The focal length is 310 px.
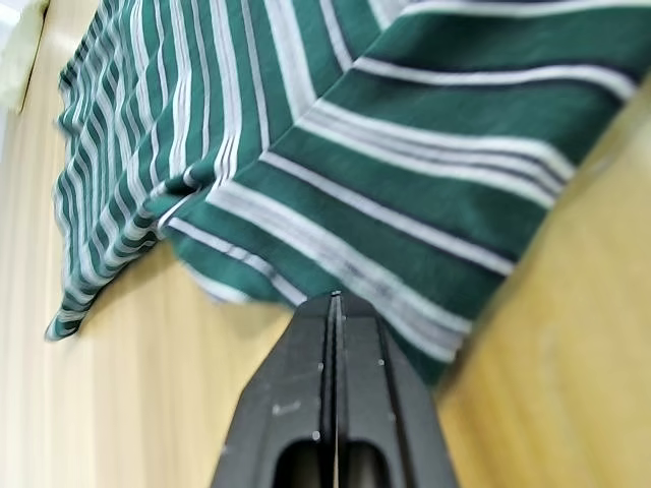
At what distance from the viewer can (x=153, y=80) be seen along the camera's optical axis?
0.636 ft

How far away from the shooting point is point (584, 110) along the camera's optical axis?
7.1cm

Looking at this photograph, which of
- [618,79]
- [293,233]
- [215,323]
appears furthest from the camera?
[215,323]

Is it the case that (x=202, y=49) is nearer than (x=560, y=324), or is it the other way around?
(x=560, y=324)

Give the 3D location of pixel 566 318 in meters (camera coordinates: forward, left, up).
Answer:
(0.076, -0.058, -0.013)

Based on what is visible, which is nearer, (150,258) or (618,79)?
(618,79)

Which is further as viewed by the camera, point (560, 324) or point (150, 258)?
point (150, 258)

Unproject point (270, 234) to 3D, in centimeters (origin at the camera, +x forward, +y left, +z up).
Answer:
(11.1, 2.2, 1.1)

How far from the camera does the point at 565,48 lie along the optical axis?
0.238 feet

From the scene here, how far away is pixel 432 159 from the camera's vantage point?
3.08 inches

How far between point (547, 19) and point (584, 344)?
79mm

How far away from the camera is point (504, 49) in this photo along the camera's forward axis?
0.229 feet

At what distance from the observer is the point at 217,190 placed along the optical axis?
0.394 ft

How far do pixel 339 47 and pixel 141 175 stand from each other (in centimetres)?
13.9

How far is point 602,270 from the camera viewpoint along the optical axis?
0.073 metres

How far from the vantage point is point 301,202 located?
0.338ft

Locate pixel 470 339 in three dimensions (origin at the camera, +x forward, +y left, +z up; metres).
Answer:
(0.081, -0.037, -0.020)

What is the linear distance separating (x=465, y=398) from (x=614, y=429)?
32mm

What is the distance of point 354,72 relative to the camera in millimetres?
88

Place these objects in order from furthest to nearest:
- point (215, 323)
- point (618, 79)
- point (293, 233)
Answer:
point (215, 323)
point (293, 233)
point (618, 79)

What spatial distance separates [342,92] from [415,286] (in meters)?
0.061

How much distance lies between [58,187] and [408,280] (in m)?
0.377

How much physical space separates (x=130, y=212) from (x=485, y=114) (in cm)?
20.1
